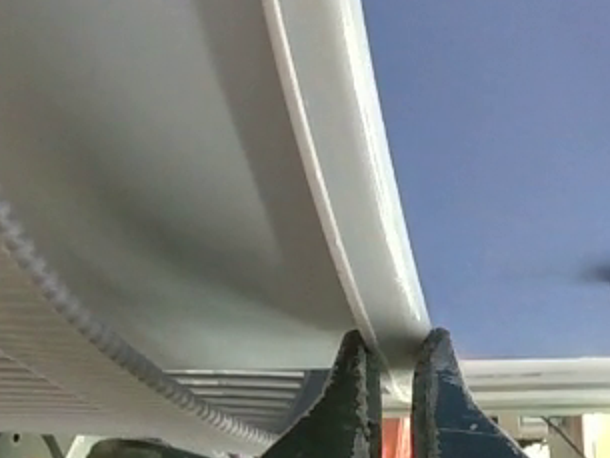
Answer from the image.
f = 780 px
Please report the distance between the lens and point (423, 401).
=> ~107 mm
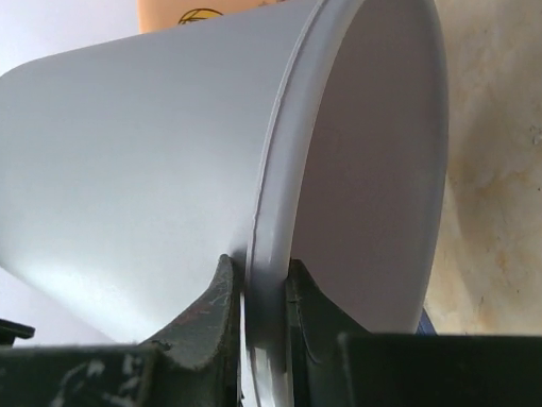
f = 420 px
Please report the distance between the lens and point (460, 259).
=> ~317 mm
